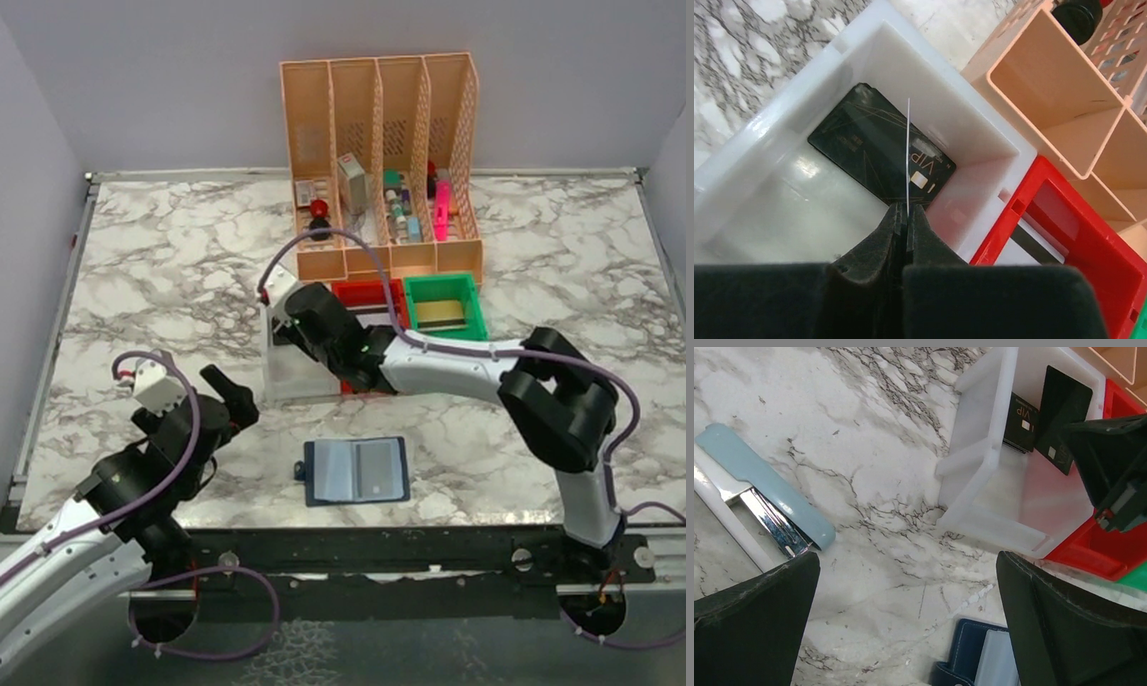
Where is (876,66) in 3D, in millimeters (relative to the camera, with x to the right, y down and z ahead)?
(-26, -62, 186)

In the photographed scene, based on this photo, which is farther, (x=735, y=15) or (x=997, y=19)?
(x=997, y=19)

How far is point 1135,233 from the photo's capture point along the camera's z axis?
27.1 centimetres

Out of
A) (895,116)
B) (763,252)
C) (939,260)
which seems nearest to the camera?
(939,260)

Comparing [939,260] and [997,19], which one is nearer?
[939,260]

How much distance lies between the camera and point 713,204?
129 millimetres

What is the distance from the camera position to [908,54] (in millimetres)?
158

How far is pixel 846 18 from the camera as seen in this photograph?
225mm

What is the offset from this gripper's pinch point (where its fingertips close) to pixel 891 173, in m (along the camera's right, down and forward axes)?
(-0.014, -0.017, 0.064)

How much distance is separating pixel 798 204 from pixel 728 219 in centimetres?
4.0

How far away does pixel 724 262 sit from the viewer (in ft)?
0.591

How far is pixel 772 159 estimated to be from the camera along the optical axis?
173 millimetres

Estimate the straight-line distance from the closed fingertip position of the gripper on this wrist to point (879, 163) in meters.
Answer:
0.069

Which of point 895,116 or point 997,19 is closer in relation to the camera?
point 895,116

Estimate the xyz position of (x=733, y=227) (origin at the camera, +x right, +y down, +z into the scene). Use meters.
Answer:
(-0.113, 0.035, 0.184)

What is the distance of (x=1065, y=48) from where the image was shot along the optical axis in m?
0.184

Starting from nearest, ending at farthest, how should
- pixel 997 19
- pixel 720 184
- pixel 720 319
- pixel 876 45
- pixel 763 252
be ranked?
pixel 720 319, pixel 720 184, pixel 876 45, pixel 763 252, pixel 997 19

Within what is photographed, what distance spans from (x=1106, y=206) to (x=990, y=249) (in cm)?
12.4

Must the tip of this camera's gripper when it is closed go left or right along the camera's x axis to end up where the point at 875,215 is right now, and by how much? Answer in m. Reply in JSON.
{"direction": "left", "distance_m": 0.026}

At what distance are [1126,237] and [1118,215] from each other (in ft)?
0.197

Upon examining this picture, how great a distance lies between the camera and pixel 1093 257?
0.722 feet

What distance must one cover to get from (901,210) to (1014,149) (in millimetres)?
79

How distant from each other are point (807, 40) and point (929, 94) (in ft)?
0.339

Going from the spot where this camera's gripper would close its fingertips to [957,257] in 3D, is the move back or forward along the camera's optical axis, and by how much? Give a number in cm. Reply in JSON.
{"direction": "back", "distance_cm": 6.5}

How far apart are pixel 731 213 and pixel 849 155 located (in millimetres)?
78

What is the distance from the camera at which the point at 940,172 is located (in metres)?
0.226

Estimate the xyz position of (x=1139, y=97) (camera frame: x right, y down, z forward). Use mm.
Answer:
(221, -73, 307)
